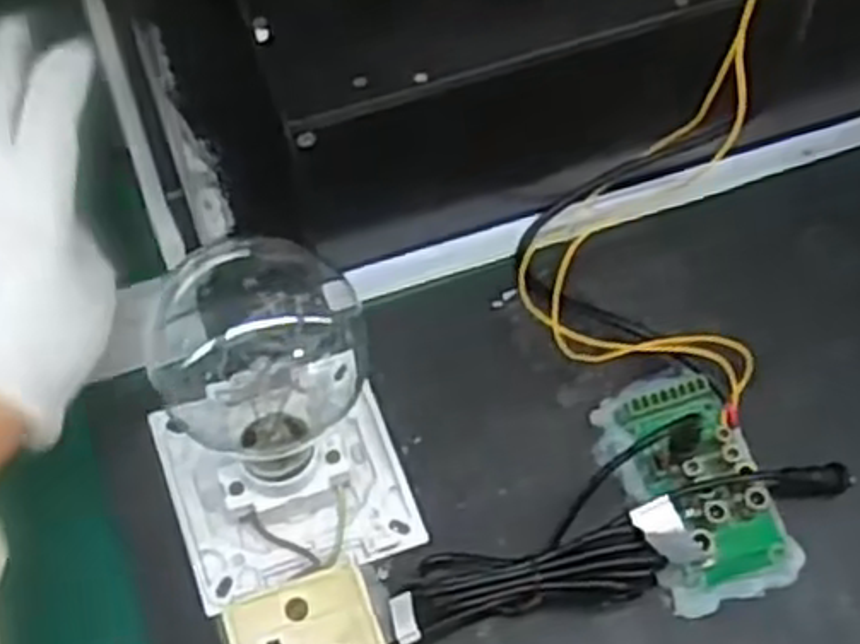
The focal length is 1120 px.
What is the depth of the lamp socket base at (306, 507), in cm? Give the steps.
Opposite edges: (176, 518), (394, 444)
True span ≈ 8.8 cm
Span in the image = √((394 - 176)² + (518 - 444)²) = 230 px
Depth = focal length × true span / span in the image = 1120 × 8.8 / 230 = 42.9 cm
